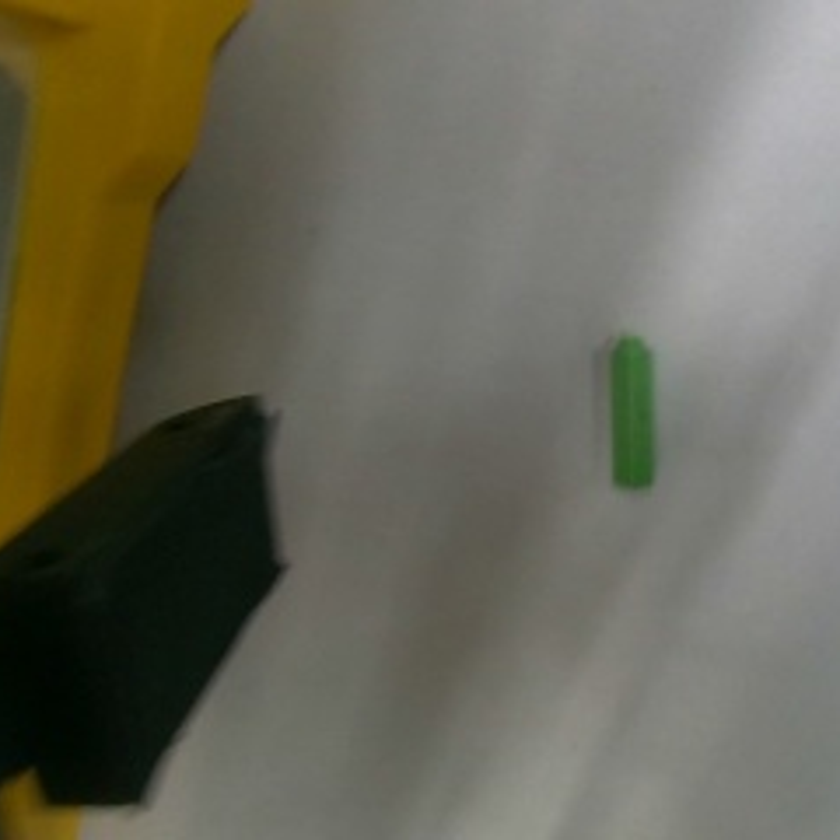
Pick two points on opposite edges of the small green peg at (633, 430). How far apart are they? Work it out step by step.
Real size ≈ 2.6 cm
Edges: (633, 337), (633, 488)
Size in pixels = 488 − 337 = 151 px
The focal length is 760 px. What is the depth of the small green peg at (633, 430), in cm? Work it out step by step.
Depth = focal length × real size / size in pixels = 760 × 2.6 / 151 = 13.1 cm
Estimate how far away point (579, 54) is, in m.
0.118
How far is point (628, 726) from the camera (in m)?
0.148
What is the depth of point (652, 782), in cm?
15.0
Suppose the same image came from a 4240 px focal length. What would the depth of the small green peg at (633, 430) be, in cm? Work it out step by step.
Depth = focal length × real size / size in pixels = 4240 × 2.6 / 151 = 73.0 cm
